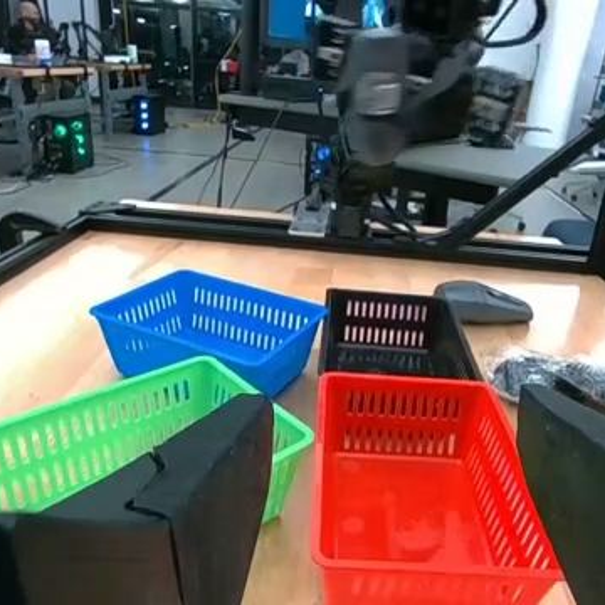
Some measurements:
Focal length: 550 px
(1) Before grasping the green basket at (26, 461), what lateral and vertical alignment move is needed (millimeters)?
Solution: 181 millimeters to the left; 121 millimeters down
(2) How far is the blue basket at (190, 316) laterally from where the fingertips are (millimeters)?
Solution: 153 millimeters to the left
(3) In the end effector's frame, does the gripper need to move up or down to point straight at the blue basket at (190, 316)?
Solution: down
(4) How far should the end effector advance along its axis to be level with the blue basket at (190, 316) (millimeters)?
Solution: roughly 378 millimeters
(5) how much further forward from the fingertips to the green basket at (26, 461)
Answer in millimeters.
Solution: roughly 148 millimeters
